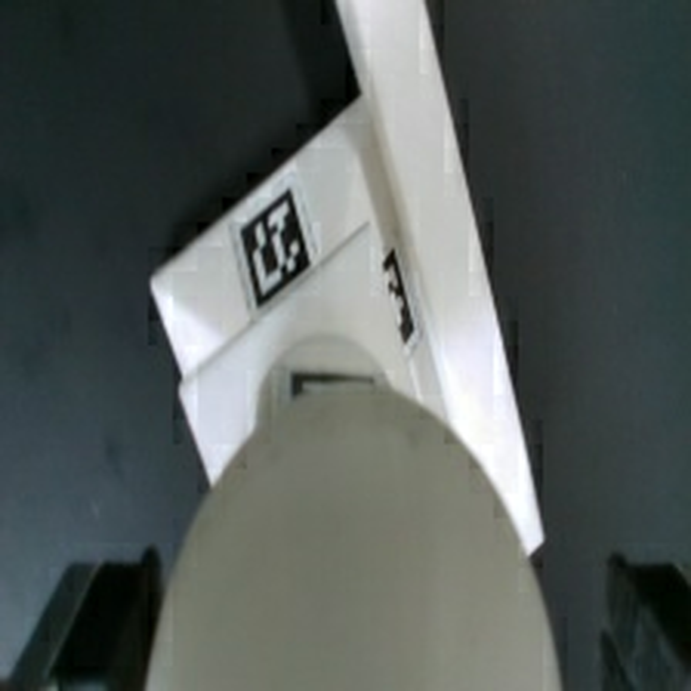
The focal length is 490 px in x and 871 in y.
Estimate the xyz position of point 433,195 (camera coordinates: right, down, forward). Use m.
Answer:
(0.027, -0.027, 0.160)

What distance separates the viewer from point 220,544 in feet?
0.215

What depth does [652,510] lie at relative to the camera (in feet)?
0.736

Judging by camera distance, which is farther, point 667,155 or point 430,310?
point 667,155

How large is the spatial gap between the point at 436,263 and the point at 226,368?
0.073 m

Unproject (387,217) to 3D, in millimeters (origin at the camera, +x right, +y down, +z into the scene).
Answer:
(13, -25, 177)

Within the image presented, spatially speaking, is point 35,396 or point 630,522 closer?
point 35,396

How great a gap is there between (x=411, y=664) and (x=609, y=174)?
18.0 centimetres

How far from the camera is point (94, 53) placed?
0.170m

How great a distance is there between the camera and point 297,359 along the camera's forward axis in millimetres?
128

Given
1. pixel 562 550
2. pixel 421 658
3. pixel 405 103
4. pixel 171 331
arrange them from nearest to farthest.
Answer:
pixel 421 658
pixel 405 103
pixel 171 331
pixel 562 550

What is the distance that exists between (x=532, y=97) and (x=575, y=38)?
0.068 feet

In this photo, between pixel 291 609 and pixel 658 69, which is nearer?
pixel 291 609

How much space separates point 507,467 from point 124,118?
15.4 cm

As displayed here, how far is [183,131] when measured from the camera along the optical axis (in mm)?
176

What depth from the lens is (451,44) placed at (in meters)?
0.185

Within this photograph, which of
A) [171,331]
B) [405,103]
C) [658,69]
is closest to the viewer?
[405,103]

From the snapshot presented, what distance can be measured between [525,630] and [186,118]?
0.501 feet

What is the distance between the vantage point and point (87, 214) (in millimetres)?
176

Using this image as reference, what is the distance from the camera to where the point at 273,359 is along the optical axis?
129mm

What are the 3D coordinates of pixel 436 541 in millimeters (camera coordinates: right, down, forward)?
(12, 15, 65)

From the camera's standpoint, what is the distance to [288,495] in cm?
6.6

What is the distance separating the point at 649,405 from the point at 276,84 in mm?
178
